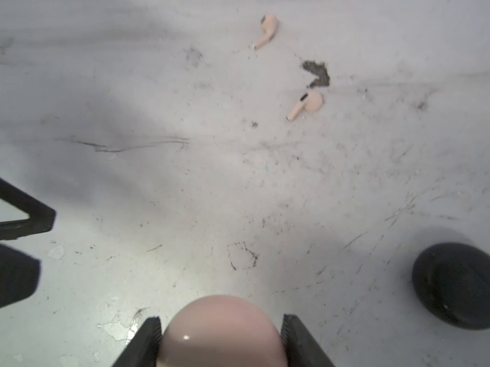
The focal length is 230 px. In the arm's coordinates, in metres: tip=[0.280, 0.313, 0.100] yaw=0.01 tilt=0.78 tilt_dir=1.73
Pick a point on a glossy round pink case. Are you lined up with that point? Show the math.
Glossy round pink case: pixel (222, 352)
Going straight down, the gripper lands at: (220, 329)
Offset right in the image ≈ 0.003 m
Offset up in the image ≈ -0.002 m
Image right, in the arm's axes = (cos(yaw), sin(yaw)) = (cos(0.01), sin(0.01)) = (1.000, 0.010)
Image up, in the arm's axes = (-sin(yaw), cos(yaw)) = (-0.010, 1.000)
Move = offset right × image right + offset up × image up = 0.003 × (1.000, 0.010) + (-0.002) × (-0.010, 1.000) = (0.003, -0.002) m
Target = tip + move = (0.280, 0.313) + (0.003, -0.002) = (0.283, 0.311) m
Distance to move = √(0.003² + (-0.002)²) = 0.004 m
Lined up (within 0.02 m)? 0.004 < 0.02, so yes
